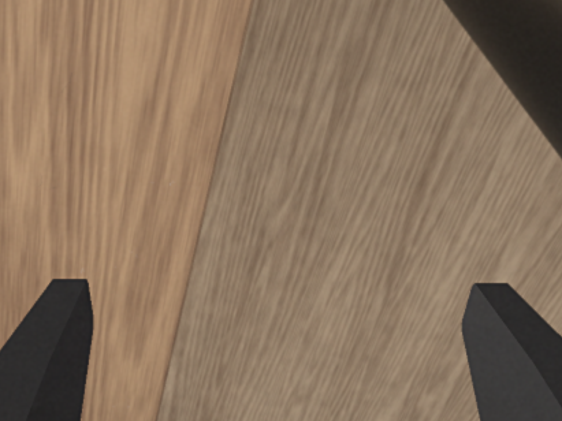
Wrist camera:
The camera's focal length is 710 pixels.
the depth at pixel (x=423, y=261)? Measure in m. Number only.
1.45

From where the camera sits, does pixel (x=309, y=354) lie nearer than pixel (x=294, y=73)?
no

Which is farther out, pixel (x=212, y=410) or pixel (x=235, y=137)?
pixel (x=212, y=410)

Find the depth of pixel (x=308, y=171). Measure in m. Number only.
1.32

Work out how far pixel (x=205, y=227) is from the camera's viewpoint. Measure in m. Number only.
1.38

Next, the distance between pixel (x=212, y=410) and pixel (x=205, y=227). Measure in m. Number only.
0.53

